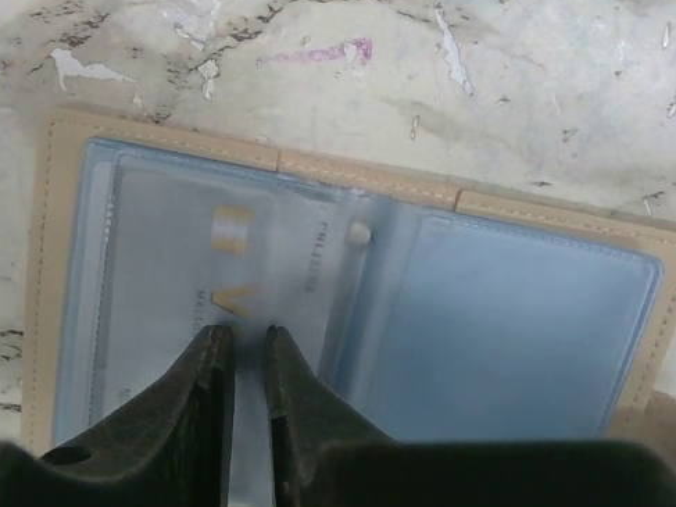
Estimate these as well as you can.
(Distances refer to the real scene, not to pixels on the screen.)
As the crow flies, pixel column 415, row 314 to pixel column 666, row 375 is 7 centimetres.
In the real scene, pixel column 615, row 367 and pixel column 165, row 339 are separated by 11 centimetres, point to point.
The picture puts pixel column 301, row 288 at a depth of 15 centimetres.
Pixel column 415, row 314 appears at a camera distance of 15 centimetres.
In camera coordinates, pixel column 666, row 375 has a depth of 16 centimetres.
